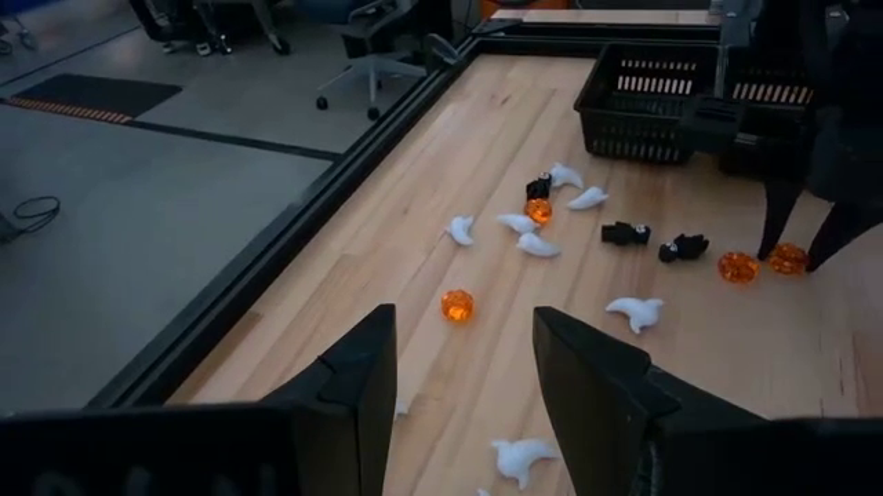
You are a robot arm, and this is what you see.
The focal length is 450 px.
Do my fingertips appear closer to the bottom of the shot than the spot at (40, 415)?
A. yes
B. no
B. no
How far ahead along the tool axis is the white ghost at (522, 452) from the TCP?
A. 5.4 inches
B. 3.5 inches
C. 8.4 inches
B. 3.5 inches
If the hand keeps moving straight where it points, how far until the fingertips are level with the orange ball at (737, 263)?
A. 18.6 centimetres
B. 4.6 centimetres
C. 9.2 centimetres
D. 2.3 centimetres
A. 18.6 centimetres
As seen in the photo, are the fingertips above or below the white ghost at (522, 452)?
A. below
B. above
B. above
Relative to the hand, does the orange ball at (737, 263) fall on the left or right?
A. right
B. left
A. right
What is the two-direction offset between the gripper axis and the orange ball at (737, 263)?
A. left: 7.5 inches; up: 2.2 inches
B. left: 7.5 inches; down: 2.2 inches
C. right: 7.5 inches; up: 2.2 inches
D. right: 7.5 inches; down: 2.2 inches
D. right: 7.5 inches; down: 2.2 inches
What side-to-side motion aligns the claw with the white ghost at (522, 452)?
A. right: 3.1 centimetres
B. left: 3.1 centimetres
A. right: 3.1 centimetres
